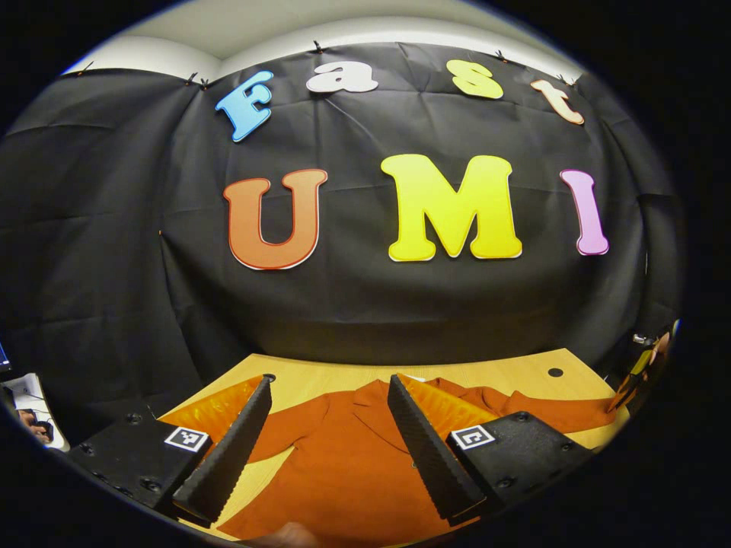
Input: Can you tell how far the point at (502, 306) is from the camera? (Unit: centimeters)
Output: 55.4 cm
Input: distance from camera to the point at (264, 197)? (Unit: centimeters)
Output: 59.4 cm
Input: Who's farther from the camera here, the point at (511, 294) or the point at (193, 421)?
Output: the point at (511, 294)
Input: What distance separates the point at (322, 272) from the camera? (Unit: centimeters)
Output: 60.0 cm
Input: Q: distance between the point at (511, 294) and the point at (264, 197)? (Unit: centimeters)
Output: 71.1 cm
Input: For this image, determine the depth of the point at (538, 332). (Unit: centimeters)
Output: 57.5 cm
